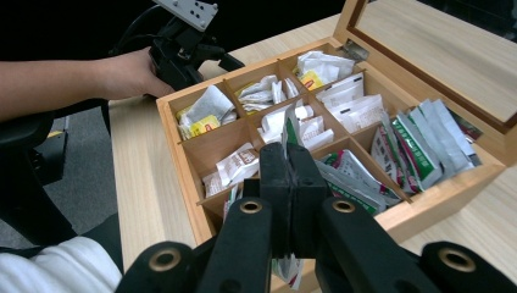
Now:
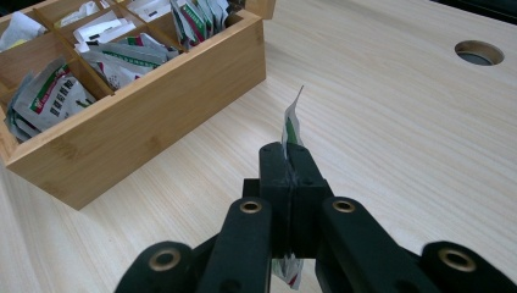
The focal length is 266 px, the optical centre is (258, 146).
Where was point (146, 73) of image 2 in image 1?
hidden
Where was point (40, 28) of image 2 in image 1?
[231, 107]
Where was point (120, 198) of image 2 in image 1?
out of view
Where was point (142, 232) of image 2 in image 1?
out of view
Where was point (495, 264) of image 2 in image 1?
out of view
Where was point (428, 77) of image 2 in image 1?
out of view
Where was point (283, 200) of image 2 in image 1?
on the gripper
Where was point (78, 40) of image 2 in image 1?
[263, 126]
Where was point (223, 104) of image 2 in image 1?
[408, 237]
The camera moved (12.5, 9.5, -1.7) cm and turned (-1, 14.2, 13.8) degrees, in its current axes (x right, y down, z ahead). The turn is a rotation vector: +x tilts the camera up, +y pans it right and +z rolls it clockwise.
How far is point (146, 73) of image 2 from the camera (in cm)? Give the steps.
Same point in image 1: hidden, so can't triangulate
Depth ≈ 21.2 cm
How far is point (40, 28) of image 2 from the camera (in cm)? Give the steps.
Same point in image 1: (231, 107)
Lens distortion: small
Corrected for the turn = (231, 107) rotated by (1, -14.2, -13.8) degrees = (152, 116)
Parallax in x = 152 − 40 = 112 px
Pixels from centre = 152 − 258 = -106 px
Depth = (focal length × move right − pixels from centre × move ahead) ÷ parallax = (266 × 12.5 − (-106) × (-1.7)) ÷ 112 = (3325 − 180.2) ÷ 112 = 3144.8 ÷ 112 = 28.1 cm
